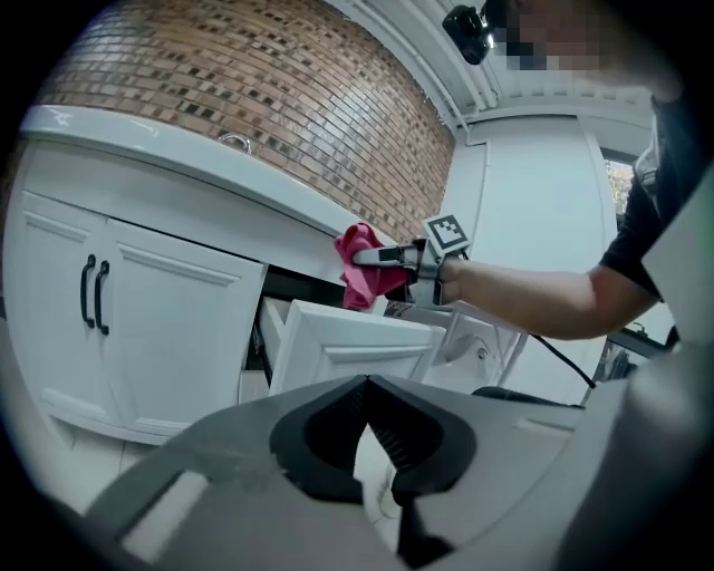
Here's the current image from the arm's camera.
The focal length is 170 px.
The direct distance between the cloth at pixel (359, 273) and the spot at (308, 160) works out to 71.9 cm.
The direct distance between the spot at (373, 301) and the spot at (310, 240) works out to 16.9 cm.
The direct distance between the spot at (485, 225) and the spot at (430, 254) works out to 122.0 cm.
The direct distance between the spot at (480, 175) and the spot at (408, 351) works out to 168.6 cm.
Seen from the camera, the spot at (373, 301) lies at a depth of 28.3 cm.
